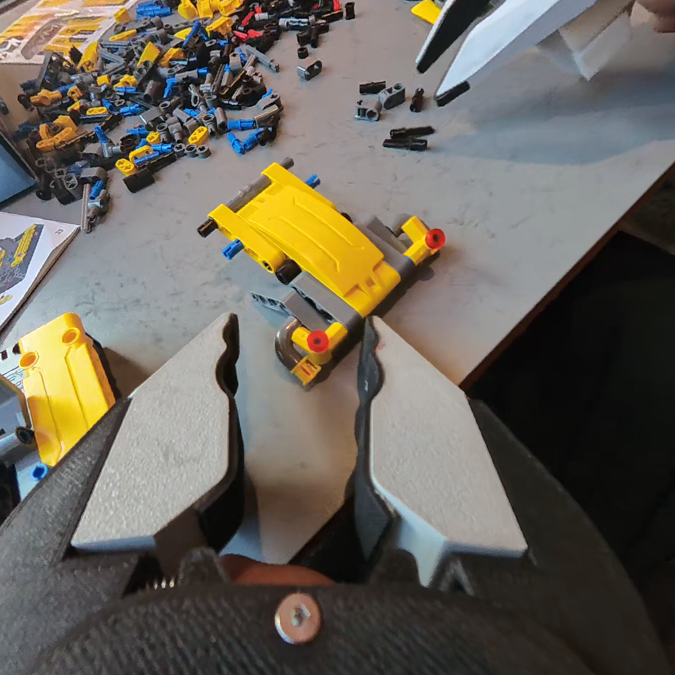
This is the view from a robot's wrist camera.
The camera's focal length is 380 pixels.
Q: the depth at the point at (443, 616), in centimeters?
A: Depth: 5.0 centimeters.
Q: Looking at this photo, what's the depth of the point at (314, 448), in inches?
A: Looks like 5.4 inches.
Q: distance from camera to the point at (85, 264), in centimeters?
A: It's roughly 19.3 centimeters from the lens.
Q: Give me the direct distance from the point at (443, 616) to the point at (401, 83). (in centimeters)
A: approx 27.5 centimeters
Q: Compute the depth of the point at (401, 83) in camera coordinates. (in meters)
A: About 0.245 meters.
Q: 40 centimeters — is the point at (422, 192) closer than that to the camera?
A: yes
